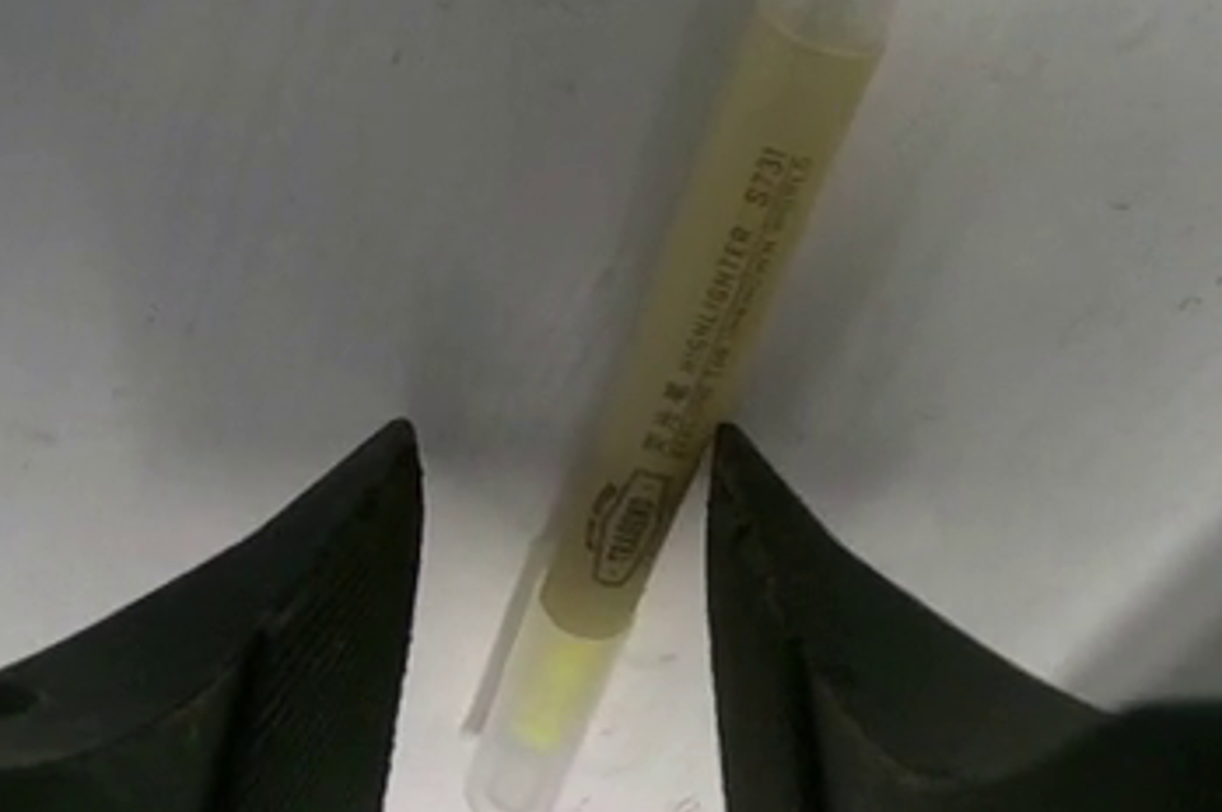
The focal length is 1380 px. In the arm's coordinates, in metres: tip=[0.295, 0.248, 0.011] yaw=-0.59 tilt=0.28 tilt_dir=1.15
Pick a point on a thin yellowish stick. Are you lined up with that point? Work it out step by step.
Thin yellowish stick: at (688, 365)
Going straight down, the gripper lands at: (559, 453)
Gap right in the picture ~ 0.013 m
Gap up in the picture ~ 0.018 m
Picture right, in the arm's axes = (cos(yaw), sin(yaw)) = (cos(-0.59), sin(-0.59)) = (0.831, -0.556)
Picture up, in the arm's axes = (-sin(yaw), cos(yaw)) = (0.556, 0.831)
Move = gap right * picture right + gap up * picture up = 0.013 * (0.831, -0.556) + 0.018 * (0.556, 0.831) = (0.021, 0.008) m
Goal = tip + move = (0.295, 0.248) + (0.021, 0.008) = (0.316, 0.256) m
Length of the move = sqrt(0.021**2 + 0.008**2) = 0.022 m
Lined up (within 0.02 m)? 0.022 >= 0.02, so no
